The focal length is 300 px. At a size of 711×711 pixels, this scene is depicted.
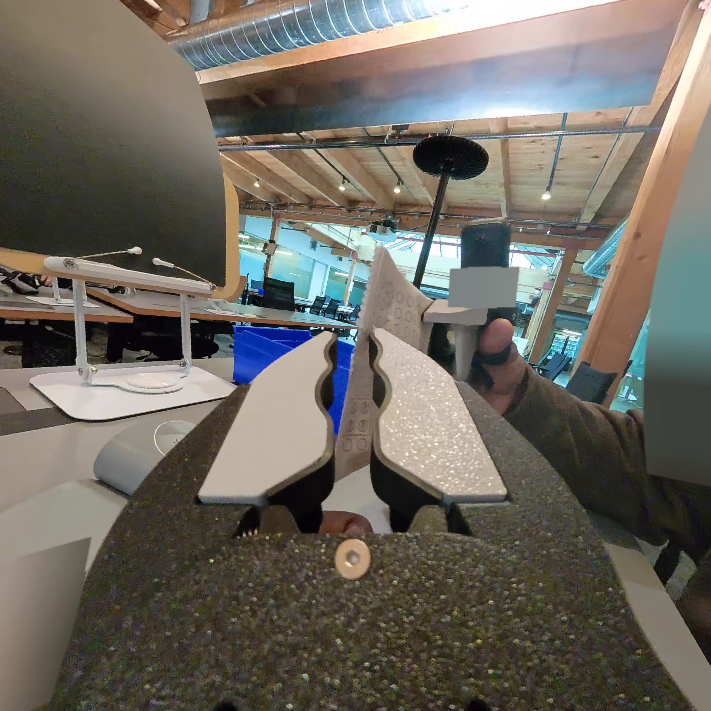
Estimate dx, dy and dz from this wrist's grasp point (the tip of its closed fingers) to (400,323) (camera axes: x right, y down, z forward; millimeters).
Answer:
(27, -9, 29)

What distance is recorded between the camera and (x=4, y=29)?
0.320 m

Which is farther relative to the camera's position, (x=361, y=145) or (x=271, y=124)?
(x=361, y=145)

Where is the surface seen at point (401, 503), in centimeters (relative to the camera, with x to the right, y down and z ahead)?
(1.1, 3.6, 7.2)

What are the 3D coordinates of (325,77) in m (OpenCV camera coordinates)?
(-0.241, -2.247, 2.412)

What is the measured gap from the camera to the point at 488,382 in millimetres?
276

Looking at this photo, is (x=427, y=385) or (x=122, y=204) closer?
(x=427, y=385)

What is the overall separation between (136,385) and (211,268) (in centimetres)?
23.2

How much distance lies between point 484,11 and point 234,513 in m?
2.653

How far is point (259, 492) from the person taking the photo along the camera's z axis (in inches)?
2.51

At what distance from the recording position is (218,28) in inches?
86.43

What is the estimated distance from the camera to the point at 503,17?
5.401 ft

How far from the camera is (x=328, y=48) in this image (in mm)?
2277

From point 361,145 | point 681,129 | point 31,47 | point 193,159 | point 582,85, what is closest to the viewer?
point 31,47

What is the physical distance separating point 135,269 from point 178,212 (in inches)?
4.80

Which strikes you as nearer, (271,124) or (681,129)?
(681,129)

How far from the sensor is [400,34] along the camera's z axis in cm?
200.7

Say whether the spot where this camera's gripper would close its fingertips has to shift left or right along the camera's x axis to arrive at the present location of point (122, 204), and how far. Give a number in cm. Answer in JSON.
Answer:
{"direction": "left", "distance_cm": 32.0}

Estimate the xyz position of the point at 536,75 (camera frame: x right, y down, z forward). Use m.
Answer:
(1.068, -1.655, 1.764)

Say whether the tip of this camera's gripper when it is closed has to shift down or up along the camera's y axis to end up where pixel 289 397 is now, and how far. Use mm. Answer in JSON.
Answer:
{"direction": "down", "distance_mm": 22}

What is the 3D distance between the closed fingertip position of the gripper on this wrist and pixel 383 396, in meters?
0.052

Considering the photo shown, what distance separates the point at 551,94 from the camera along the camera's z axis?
5.722ft

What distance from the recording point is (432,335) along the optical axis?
0.804 ft

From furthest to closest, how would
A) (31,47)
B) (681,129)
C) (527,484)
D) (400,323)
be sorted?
(681,129) > (31,47) > (400,323) > (527,484)

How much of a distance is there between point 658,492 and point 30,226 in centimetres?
75.9

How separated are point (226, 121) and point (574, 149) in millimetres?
4077

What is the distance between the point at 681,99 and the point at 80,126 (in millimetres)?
2259
